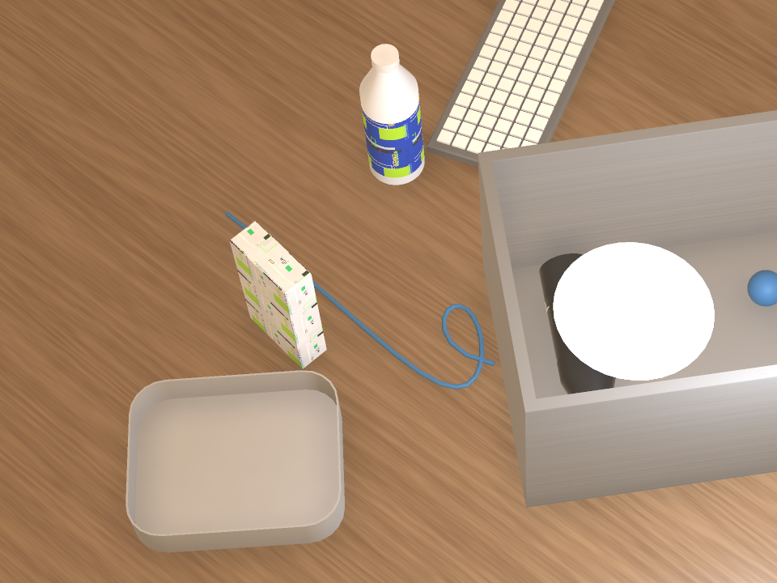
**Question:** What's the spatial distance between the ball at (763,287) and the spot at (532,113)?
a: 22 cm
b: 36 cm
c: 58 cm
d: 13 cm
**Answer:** b

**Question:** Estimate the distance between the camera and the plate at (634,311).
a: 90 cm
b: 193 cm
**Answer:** b

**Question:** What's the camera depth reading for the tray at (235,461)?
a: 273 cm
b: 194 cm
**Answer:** b

